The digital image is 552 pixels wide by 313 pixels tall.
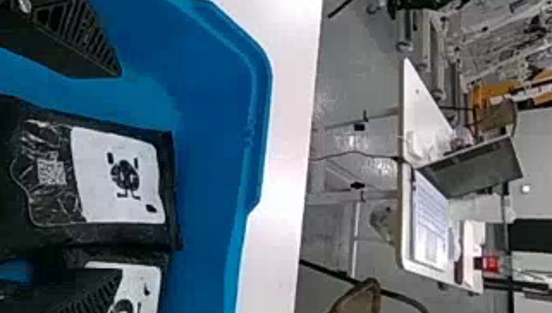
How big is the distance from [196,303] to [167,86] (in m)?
0.165

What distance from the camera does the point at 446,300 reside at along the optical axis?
4.263 meters

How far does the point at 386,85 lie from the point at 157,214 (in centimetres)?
301.3

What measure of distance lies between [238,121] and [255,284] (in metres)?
0.182

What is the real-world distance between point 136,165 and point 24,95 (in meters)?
0.075

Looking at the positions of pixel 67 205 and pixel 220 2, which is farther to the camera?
pixel 220 2

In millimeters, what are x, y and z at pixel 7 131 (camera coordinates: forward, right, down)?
(175, -132, -12)

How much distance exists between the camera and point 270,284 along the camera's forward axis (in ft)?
1.288

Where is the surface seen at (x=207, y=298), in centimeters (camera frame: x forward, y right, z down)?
(24.4, -4.6, 9.5)

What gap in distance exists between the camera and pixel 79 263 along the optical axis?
0.648 ft

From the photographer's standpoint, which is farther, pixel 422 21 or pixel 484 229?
pixel 422 21

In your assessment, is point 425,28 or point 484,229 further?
point 425,28

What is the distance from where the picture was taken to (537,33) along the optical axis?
12.180 feet

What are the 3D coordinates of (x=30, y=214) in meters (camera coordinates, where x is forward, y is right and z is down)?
(0.176, -0.122, 0.028)

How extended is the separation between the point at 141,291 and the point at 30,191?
0.091 m

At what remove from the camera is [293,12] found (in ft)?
1.570

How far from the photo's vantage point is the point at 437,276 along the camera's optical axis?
1132 millimetres

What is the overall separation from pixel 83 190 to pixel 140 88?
104 mm

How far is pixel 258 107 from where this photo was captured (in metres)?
0.281

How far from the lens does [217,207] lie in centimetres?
26.4

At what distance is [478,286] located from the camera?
165.7 centimetres

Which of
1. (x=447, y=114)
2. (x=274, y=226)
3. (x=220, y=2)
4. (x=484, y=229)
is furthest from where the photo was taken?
(x=447, y=114)

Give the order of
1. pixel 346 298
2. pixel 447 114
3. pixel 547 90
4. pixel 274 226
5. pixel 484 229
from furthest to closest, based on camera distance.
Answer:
pixel 547 90, pixel 447 114, pixel 484 229, pixel 346 298, pixel 274 226
